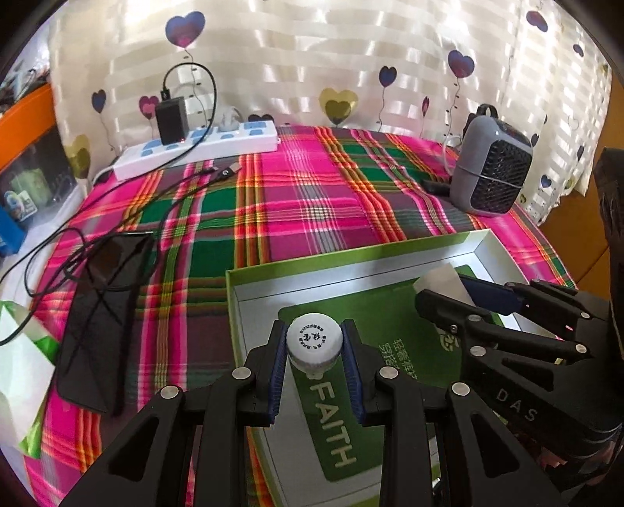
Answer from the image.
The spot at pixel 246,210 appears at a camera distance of 22.0 centimetres.
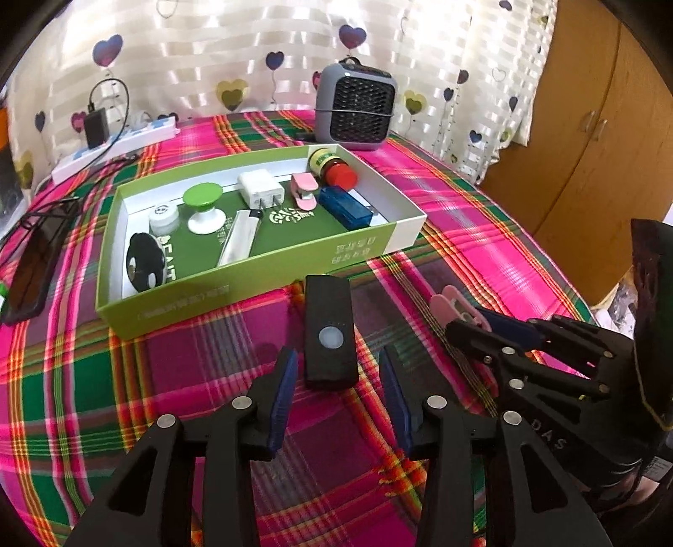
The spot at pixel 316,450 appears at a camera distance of 11.0 centimetres.
